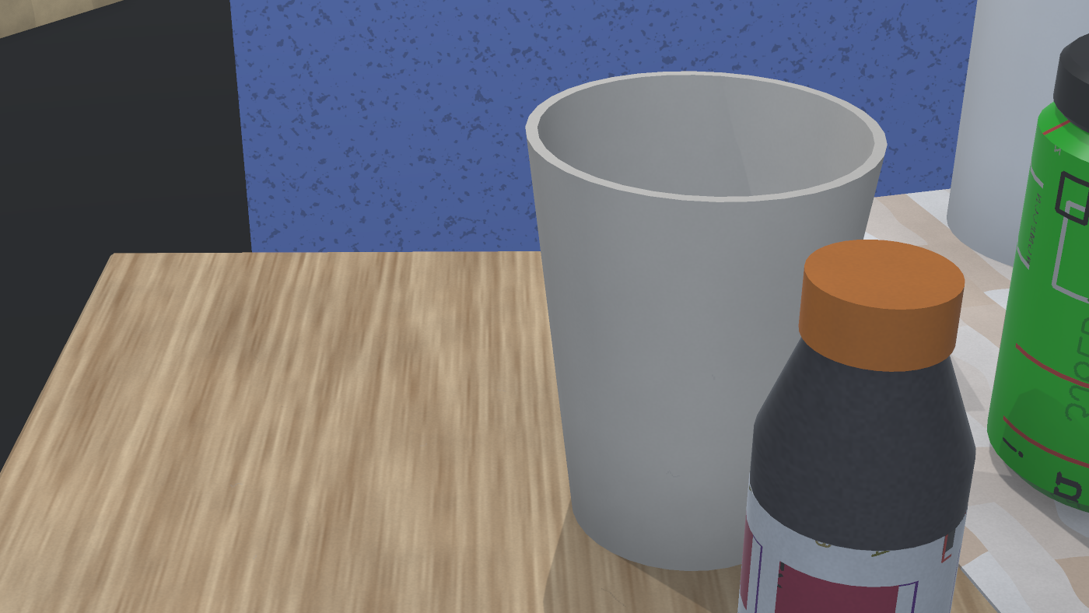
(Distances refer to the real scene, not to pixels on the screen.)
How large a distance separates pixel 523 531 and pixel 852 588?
138mm

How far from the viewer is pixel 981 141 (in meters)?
0.564

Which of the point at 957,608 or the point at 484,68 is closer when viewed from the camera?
the point at 957,608

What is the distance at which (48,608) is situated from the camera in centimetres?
38.9

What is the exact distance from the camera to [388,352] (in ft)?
1.668

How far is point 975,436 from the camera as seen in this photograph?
0.463 meters

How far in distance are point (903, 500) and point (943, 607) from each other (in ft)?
0.115

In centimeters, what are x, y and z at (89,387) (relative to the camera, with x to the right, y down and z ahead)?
(-14.4, 2.5, 48.7)

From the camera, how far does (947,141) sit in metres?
0.948

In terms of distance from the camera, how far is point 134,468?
1.463 feet

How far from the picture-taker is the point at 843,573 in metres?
0.299

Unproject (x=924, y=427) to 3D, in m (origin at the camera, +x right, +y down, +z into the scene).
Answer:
(0.072, 0.023, 0.290)

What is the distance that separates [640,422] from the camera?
0.382 metres

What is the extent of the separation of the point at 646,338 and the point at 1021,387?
0.125 metres

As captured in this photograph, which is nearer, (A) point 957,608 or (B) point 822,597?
(B) point 822,597

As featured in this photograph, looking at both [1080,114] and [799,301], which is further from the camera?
[1080,114]

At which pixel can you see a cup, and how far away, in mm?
[683, 285], 355 mm

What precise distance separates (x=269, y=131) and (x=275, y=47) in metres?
0.053
